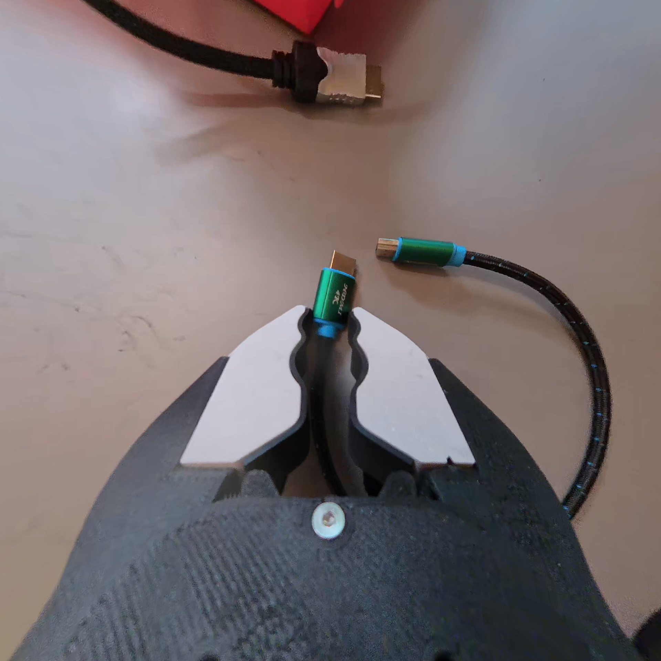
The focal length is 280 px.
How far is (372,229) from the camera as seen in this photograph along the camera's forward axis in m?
0.15

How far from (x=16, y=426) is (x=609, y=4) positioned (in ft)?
1.29

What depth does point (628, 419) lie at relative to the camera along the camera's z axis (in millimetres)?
156

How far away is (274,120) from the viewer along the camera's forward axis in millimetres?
147

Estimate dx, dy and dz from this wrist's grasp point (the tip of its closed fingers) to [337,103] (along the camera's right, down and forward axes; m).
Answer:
(0.004, -0.113, 0.005)

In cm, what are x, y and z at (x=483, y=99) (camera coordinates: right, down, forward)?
(8.5, -12.9, 15.5)

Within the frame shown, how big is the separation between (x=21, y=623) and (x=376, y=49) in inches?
13.54

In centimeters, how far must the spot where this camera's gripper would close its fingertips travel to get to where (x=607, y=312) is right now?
15.7

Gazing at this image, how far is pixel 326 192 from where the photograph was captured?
0.15 meters

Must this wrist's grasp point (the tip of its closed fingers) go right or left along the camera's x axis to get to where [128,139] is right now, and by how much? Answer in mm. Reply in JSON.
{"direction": "left", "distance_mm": 103}

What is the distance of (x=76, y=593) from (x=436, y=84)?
0.758ft

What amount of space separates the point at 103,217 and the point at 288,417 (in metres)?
0.15

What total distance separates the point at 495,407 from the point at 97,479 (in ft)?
0.69

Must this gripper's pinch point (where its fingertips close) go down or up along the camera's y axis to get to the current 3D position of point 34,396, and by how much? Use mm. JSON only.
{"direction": "down", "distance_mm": 42}

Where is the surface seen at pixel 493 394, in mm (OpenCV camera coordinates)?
(89, 35, 152)

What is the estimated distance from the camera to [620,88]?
16.0 cm

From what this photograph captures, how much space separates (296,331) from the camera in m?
0.11

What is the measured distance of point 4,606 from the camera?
13.4 cm

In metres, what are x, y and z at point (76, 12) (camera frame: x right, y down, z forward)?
(-0.129, -0.162, 0.141)

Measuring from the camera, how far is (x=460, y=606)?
41mm

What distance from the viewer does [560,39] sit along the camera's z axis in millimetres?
158
